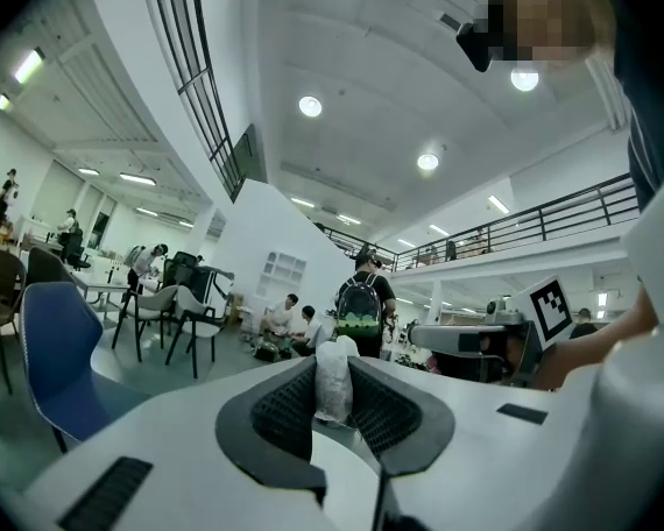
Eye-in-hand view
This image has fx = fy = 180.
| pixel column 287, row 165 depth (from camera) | 748 centimeters |
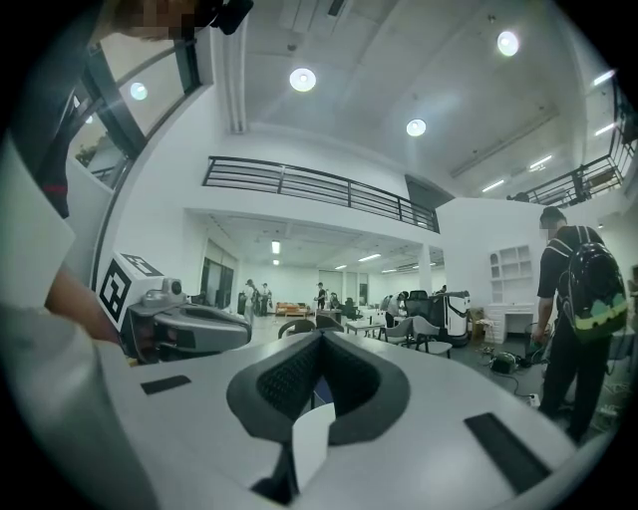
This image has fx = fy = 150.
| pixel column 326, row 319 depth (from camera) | 202 centimeters |
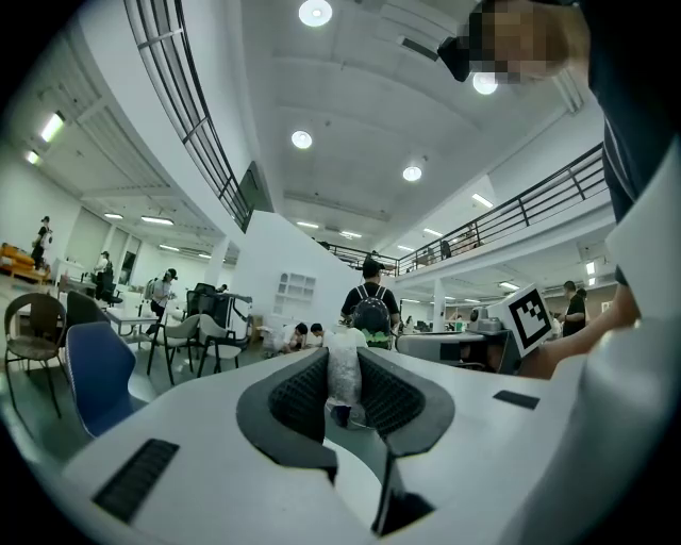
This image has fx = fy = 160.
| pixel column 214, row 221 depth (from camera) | 295 centimeters |
